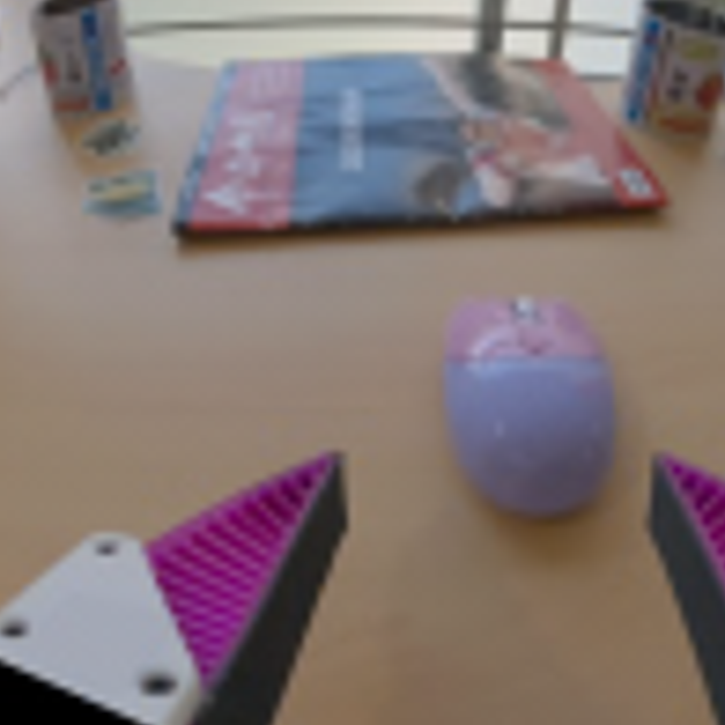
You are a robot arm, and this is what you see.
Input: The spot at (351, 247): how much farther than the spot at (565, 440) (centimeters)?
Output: Roughly 11.3 cm farther from the camera.
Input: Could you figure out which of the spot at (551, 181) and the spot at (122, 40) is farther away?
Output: The spot at (122, 40) is the farther one.
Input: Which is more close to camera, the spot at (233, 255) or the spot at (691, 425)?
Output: The spot at (691, 425) is nearer.
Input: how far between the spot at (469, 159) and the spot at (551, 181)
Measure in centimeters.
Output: Roughly 5.1 cm.
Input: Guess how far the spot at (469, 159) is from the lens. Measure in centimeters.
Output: It's 36.5 cm away.
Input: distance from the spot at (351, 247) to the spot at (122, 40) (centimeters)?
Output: 25.9 cm or so.
